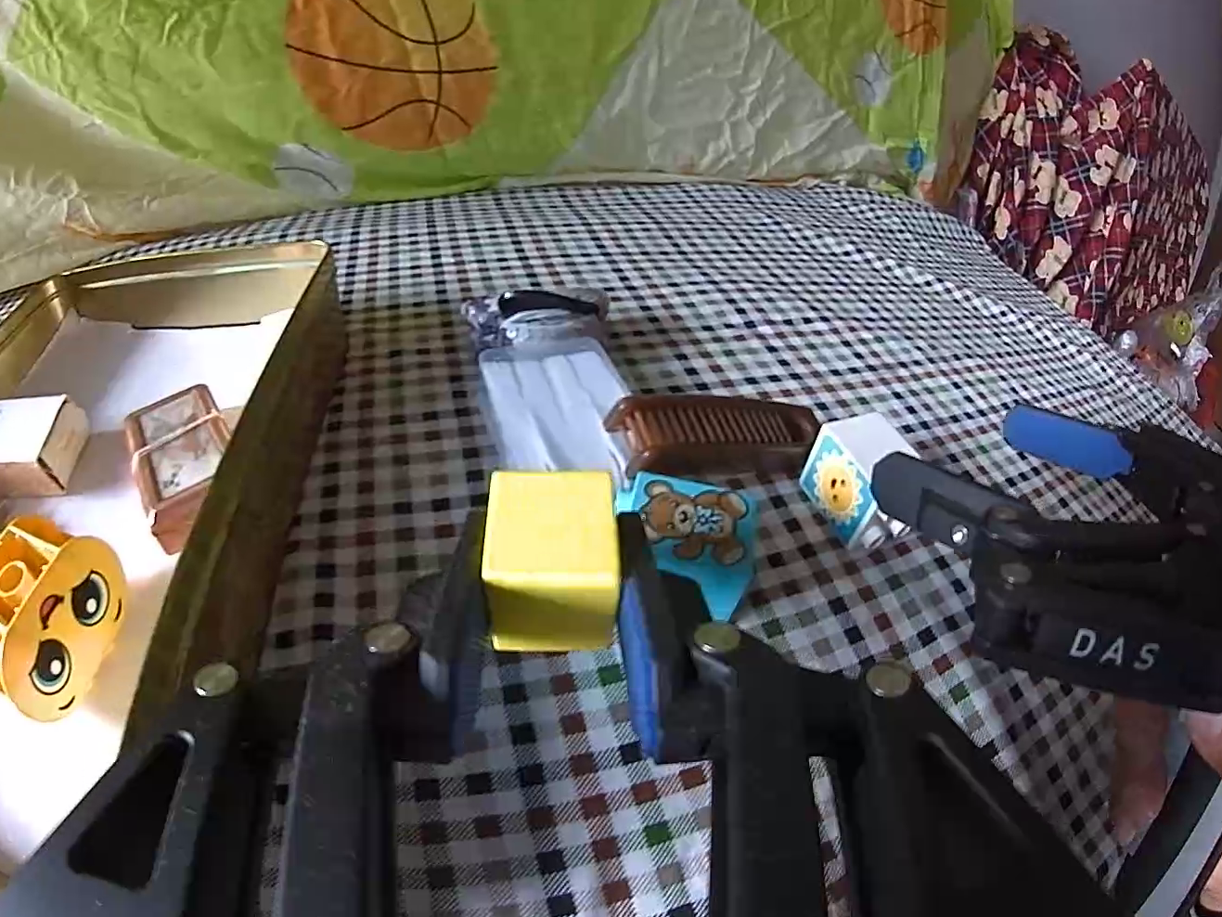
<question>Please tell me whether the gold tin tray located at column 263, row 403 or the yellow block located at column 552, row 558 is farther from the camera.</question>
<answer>The gold tin tray lies farther out.</answer>
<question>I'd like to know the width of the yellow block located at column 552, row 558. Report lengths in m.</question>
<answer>That'd be about 0.025 m.</answer>
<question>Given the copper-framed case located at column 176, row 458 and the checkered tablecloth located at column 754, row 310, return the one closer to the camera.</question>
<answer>The copper-framed case, it seems.</answer>
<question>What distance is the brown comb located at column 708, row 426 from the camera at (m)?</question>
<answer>Approximately 0.188 m.</answer>
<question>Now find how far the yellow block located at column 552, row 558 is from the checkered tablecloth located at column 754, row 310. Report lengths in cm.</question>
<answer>It's about 26.0 cm.</answer>
